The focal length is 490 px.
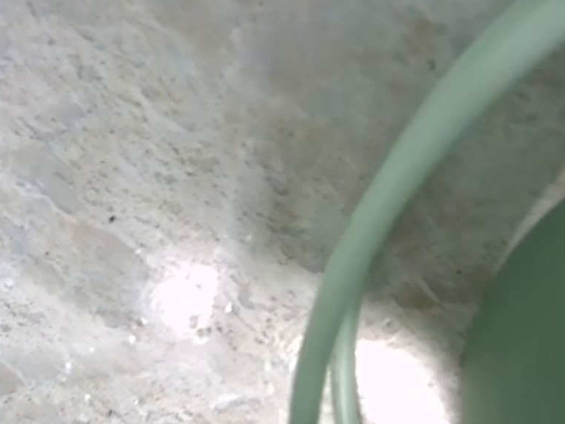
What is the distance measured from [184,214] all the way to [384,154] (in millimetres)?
45

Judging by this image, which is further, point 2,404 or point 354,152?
point 2,404

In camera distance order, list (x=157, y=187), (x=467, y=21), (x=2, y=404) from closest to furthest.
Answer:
1. (x=467, y=21)
2. (x=157, y=187)
3. (x=2, y=404)

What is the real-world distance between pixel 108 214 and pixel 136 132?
0.019m

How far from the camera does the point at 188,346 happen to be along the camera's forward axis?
0.120 meters

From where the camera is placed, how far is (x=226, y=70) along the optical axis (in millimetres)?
100

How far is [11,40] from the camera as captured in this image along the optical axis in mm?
107

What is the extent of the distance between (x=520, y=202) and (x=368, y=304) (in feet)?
0.122

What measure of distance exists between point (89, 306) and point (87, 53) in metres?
0.055

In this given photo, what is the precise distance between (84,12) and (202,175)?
0.038m

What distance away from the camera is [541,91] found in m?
0.090

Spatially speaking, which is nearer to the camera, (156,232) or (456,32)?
(456,32)

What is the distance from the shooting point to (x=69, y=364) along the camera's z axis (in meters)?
0.127

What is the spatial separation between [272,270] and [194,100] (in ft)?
0.124

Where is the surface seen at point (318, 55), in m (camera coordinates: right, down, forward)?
(0.007, -0.028, 0.096)

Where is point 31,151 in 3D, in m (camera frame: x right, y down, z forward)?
(-0.055, -0.012, 0.113)

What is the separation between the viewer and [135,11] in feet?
0.329

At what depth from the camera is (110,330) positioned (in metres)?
0.122

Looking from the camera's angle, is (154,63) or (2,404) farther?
(2,404)

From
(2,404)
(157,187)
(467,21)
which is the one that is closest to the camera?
(467,21)

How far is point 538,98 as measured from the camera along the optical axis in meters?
0.091

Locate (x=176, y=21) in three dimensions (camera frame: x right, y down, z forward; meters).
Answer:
(-0.021, -0.035, 0.099)

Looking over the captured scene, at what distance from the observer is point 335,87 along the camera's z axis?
9.7 centimetres
